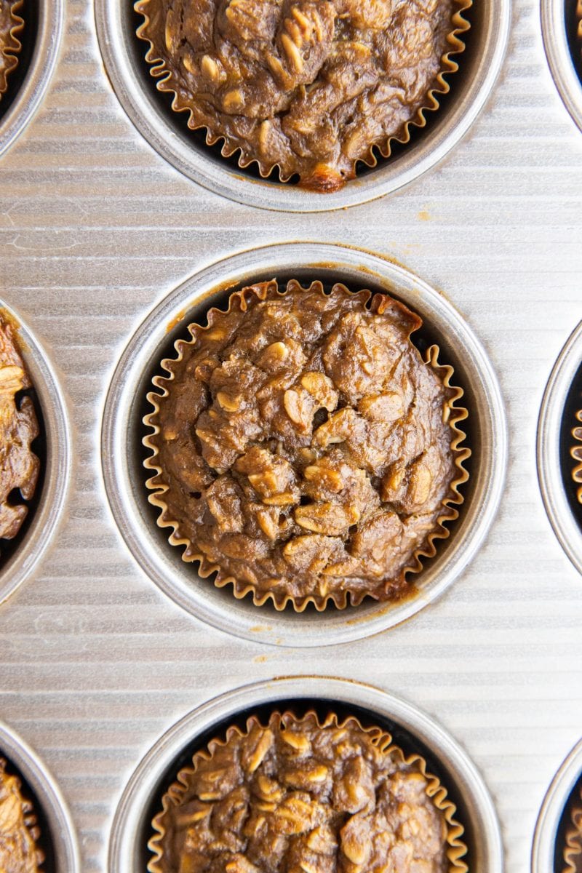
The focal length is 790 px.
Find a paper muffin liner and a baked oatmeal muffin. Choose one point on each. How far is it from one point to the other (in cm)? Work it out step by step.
Paper muffin liner: at (247, 586), depth: about 16.5 cm
Baked oatmeal muffin: at (306, 445), depth: about 15.5 cm
Offset across the image: about 3.2 cm
Depth offset = 16.5 - 15.5 = 1.0 cm
Straight-line distance = sqrt(offset across the image^2 + depth offset^2) = sqrt(3.2^2 + 1.0^2) = 3.4 cm
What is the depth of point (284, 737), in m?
0.16
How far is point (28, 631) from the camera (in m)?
0.17
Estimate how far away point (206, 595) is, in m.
0.17
